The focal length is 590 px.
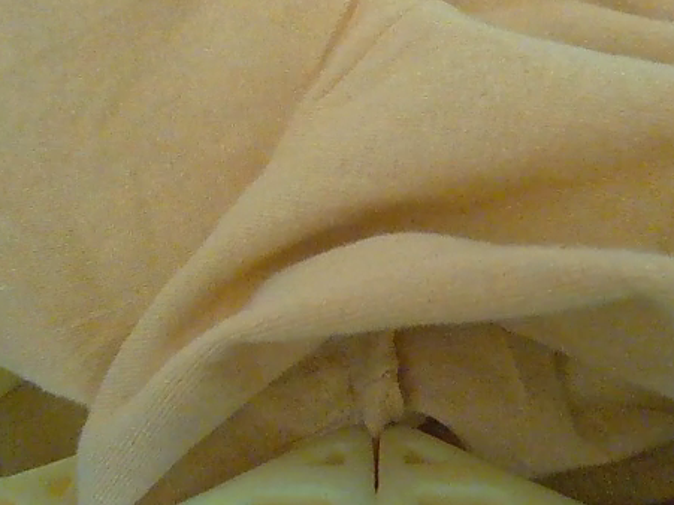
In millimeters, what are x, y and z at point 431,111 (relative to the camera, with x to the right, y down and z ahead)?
(13, -19, 80)

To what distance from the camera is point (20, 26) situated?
0.364ft

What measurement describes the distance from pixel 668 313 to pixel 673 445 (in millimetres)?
30

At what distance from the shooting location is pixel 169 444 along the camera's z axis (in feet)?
0.256

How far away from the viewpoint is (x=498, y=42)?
81 millimetres

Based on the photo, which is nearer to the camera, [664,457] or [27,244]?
[664,457]

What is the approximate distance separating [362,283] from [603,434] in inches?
1.71

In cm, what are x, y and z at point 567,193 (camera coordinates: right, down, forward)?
(3.1, -0.8, 7.7)

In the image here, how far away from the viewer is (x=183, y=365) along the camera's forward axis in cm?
7.4

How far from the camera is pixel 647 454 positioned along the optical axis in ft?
0.280

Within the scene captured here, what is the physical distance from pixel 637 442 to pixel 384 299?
1.75 inches

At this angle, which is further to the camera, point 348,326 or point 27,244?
point 27,244

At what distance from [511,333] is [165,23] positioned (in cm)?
8.1

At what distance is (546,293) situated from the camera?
6.6 cm

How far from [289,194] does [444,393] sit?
0.118ft

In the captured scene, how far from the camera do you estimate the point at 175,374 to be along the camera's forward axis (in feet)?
0.245

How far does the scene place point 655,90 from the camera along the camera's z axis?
7.3 centimetres

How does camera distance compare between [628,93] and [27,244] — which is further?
[27,244]

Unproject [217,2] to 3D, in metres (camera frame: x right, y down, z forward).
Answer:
(-0.021, -0.045, 0.104)

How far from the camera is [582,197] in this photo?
77 millimetres

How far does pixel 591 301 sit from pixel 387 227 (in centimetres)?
2.9
